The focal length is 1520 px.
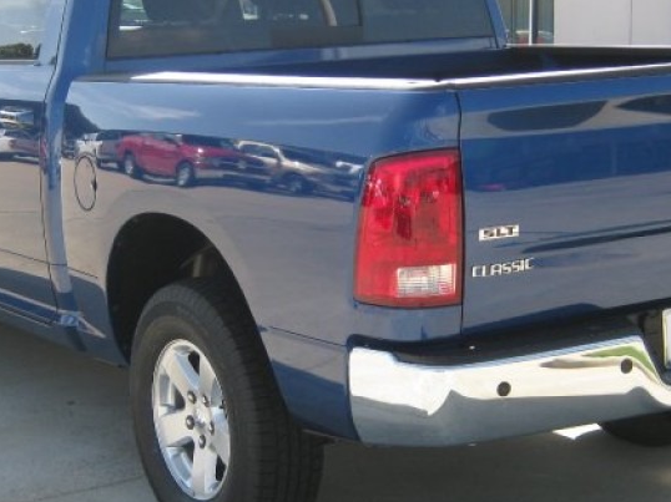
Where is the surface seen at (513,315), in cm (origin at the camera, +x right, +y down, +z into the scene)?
(46, 17, 389)

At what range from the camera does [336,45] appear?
18.7 feet

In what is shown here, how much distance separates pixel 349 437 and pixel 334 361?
0.71ft

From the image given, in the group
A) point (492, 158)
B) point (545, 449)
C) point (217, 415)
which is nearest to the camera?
point (492, 158)

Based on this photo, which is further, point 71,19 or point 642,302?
point 71,19

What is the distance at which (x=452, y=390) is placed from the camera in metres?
3.74

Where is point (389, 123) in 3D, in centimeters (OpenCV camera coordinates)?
(13, -31, 375)

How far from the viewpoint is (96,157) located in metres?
4.91

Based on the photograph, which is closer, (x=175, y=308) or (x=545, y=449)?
(x=175, y=308)

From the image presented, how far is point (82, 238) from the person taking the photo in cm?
506

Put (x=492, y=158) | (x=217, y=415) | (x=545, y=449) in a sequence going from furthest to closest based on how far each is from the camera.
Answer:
(x=545, y=449) > (x=217, y=415) > (x=492, y=158)

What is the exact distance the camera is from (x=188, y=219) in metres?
4.47

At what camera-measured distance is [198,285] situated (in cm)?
452

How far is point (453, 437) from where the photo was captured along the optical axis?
3.82 m

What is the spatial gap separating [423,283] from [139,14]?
2059 mm

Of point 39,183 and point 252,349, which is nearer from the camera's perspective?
point 252,349

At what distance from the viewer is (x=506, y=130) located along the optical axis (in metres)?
3.80

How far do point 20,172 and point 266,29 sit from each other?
3.41 feet

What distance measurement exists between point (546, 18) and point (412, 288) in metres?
16.1

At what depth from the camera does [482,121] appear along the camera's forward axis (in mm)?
3759

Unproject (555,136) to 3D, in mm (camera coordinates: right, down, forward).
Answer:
(564, -294, 3878)

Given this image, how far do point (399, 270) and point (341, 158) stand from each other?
1.11 feet

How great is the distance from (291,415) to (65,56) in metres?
1.69
